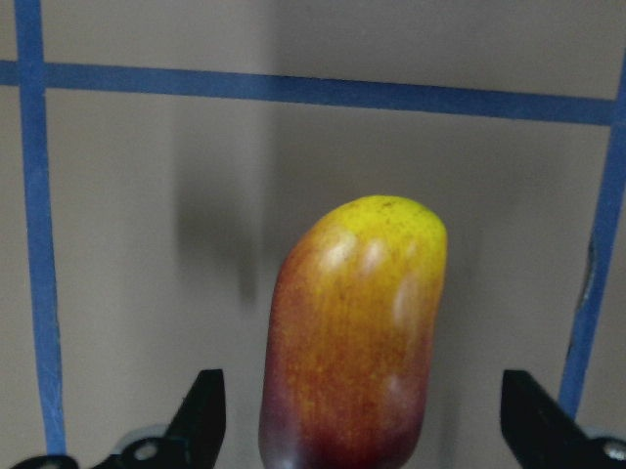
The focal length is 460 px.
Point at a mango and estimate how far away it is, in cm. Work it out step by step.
Pixel: (359, 283)
Edges: (269, 325), (431, 342)
Size in the image = √((431 - 269)² + (342 - 325)²) = 163 px
Physical size ≈ 5.7 cm
Distance = focal length × physical size / size in the image = 460 × 5.7 / 163 = 16.1 cm
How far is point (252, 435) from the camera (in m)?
0.217
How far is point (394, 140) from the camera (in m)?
0.184
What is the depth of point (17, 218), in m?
0.192
